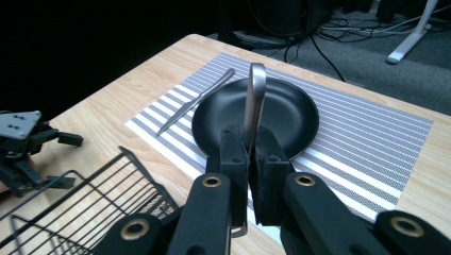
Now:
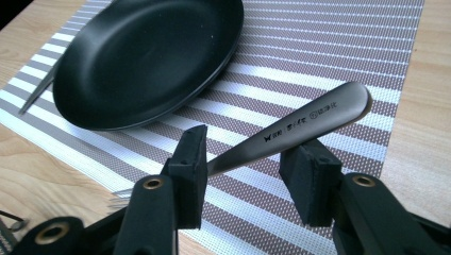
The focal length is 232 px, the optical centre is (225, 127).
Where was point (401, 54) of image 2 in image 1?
[405, 171]
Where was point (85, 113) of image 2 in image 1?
[213, 151]
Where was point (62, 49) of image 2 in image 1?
[183, 98]
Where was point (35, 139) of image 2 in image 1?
[168, 156]
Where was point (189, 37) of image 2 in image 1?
[279, 121]
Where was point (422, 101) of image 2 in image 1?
[412, 201]
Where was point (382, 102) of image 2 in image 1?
[390, 195]
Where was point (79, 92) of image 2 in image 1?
[206, 136]
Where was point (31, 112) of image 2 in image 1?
[163, 136]
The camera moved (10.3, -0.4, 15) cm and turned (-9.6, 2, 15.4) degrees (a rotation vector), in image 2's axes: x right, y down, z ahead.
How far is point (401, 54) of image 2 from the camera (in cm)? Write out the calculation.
In image 1: (405, 171)
Lens distortion: small
With the camera's turn undone = (405, 171) rotated by (9.6, -2, -15.4) degrees = (392, 85)
Disparity in y = 85 − 54 = 31 px
Pixels from centre = 85 − 127 = -42 px
Depth = (focal length × move down − pixels from centre × move ahead) ÷ disparity = (232 × (-0.4) − (-42) × 15) ÷ 31 = (-92.8 − (-630)) ÷ 31 = 537.2 ÷ 31 = 17.3 cm
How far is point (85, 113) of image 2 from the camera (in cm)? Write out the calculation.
In image 1: (213, 151)
Lens distortion: small
With the camera's turn undone = (213, 151) rotated by (9.6, -2, -15.4) degrees = (207, 116)
Disparity in x = 207 − 85 = 122 px
Pixels from centre = 207 − 225 = -18 px
Depth = (focal length × move right − pixels from centre × move ahead) ÷ disparity = (232 × 10.3 − (-18) × 15) ÷ 122 = (2389.6 − (-270)) ÷ 122 = 2659.6 ÷ 122 = 21.8 cm
